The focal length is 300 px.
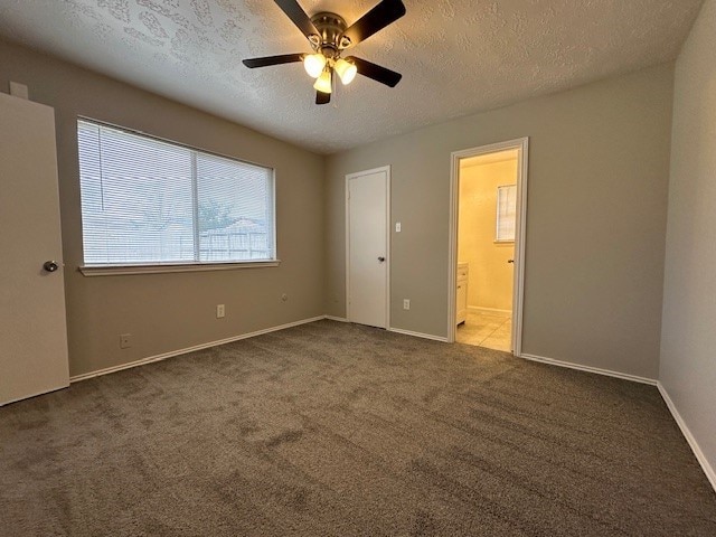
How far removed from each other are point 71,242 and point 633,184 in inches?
175

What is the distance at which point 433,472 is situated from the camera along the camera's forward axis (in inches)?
55.5

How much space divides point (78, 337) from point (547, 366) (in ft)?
13.1

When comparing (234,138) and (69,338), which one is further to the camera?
(234,138)

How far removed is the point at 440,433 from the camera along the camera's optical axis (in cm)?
171

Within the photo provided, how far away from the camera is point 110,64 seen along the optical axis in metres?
2.26

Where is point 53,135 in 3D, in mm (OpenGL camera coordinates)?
(-2191, 953, -2131)

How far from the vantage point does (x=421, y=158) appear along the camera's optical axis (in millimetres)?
3498

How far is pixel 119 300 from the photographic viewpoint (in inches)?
101

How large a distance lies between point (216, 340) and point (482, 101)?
3660mm

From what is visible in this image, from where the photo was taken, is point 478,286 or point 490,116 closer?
point 490,116

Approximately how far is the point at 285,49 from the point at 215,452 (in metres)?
2.56

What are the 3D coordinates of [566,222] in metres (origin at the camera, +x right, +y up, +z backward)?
(1.85, 0.41, -2.63)

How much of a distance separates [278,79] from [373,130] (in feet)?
4.45

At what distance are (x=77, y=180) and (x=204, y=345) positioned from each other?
182cm

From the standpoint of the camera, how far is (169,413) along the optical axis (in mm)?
1919

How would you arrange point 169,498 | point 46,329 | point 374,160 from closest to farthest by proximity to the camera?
point 169,498
point 46,329
point 374,160

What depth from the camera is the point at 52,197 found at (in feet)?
7.01

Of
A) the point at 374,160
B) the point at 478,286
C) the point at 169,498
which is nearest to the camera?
the point at 169,498

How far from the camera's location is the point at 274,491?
4.25 feet

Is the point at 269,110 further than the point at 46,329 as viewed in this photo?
Yes

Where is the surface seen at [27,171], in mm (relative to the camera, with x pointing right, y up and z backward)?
(-2267, 664, -2033)

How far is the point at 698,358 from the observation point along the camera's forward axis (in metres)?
1.57
